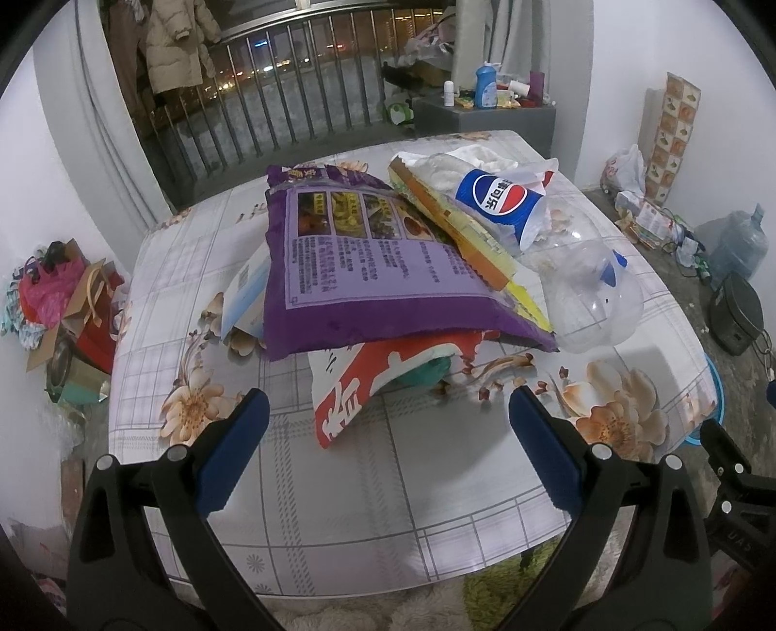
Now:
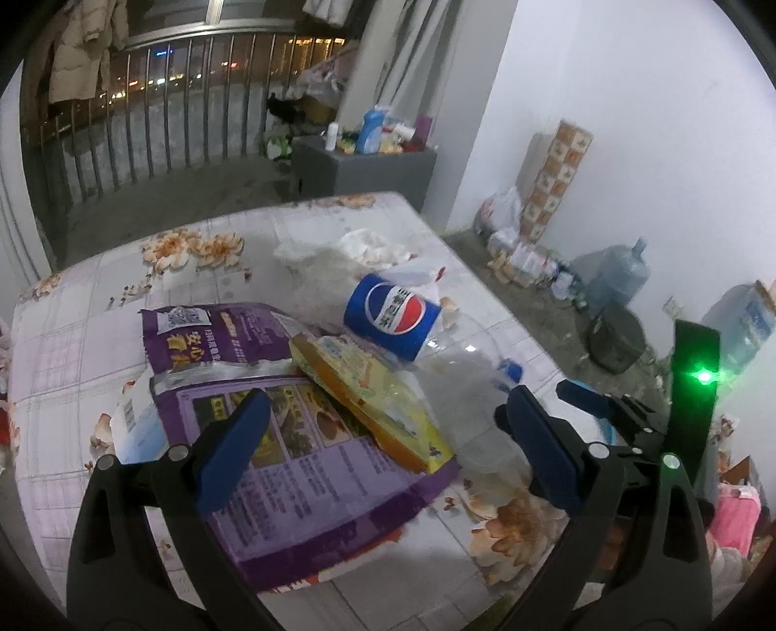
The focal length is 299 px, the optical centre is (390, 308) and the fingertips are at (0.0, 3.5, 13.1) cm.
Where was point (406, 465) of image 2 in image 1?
[487, 279]
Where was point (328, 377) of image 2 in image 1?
[418, 192]
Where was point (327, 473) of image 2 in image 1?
[403, 256]
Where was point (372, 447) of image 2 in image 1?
[454, 254]
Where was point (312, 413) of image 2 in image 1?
[401, 216]
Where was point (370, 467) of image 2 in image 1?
[448, 265]
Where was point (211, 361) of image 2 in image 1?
[321, 178]
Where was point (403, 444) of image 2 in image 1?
[485, 256]
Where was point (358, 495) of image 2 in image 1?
[429, 280]
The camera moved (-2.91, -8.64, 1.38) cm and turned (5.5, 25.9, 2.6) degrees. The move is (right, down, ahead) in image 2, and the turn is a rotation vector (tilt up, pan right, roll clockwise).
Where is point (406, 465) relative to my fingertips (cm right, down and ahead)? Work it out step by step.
Same point in image 1: (487, 279)
Lens distortion: too large to triangulate
Depth ≈ 14.5 cm
Right of the camera ≈ 0.9 cm
Down from the camera ≈ 8.5 cm
From the fingertips = (right, down, depth) − fingertips = (0.9, 8.5, 14.5) − (0.0, 3.5, 13.1) = (0.9, 5.0, 1.4) cm
If I closed now, would that point be between the fingertips? no
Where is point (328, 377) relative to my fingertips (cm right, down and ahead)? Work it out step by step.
Same point in image 1: (418, 192)
Lens distortion: small
With the camera's turn undone = (418, 192) rotated by (-5.5, -25.9, -2.6) degrees = (274, 220)
Parallax in y = 220 − 377 = -157 px
Pixels from centre = 220 − 308 = -88 px
Depth = (focal length × move down − pixels from centre × move ahead) ÷ parallax = (299 × (-8.64) − (-88) × 1.38) ÷ (-157) = (-2583.36 − (-121.44)) ÷ (-157) = -2461.92 ÷ (-157) = 15.7 cm
Right of the camera ≈ -3.4 cm
Down from the camera ≈ 3.7 cm
From the fingertips = (right, down, depth) − fingertips = (-3.4, 3.7, 15.7) − (0.0, 3.5, 13.1) = (-3.4, 0.2, 2.6) cm
If I closed now, would that point be between the fingertips? no
